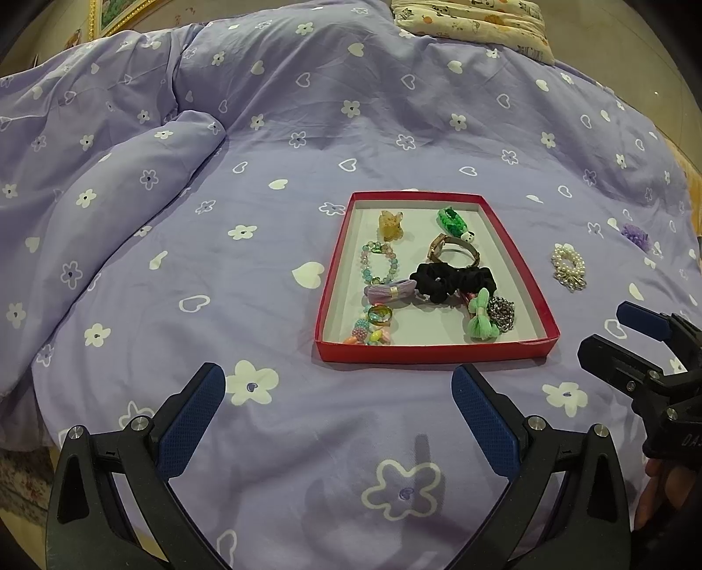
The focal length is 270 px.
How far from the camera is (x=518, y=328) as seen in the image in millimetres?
218

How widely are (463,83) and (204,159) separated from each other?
656 millimetres

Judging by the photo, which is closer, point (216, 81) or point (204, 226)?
point (204, 226)

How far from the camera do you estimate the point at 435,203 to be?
1.301 ft

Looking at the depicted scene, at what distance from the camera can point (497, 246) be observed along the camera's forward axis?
310mm

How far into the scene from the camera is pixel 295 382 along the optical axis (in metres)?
0.198

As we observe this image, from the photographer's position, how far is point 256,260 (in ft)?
1.083

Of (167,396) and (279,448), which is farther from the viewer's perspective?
(167,396)

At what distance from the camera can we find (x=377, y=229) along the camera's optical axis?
0.369 metres

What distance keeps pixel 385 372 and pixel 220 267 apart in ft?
0.794

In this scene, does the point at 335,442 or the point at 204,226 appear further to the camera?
the point at 204,226

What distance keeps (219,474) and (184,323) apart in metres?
0.161

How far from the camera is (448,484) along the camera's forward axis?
0.111 meters

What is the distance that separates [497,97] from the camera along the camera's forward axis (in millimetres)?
439

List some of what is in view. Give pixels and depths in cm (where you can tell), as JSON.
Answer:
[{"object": "green bow", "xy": [480, 316], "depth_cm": 20.6}, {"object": "purple fabric flower", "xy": [635, 234]}, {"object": "black scrunchie", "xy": [452, 276], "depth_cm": 25.0}, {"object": "green braided band", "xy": [452, 219]}, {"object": "bedspread", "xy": [306, 131], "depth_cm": 53.1}, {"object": "silver chain", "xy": [503, 312]}]

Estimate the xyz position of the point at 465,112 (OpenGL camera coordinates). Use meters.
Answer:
(0.286, 0.398, -0.470)

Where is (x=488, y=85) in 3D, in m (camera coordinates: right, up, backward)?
(0.354, 0.481, -0.430)

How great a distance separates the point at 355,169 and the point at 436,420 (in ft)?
1.543
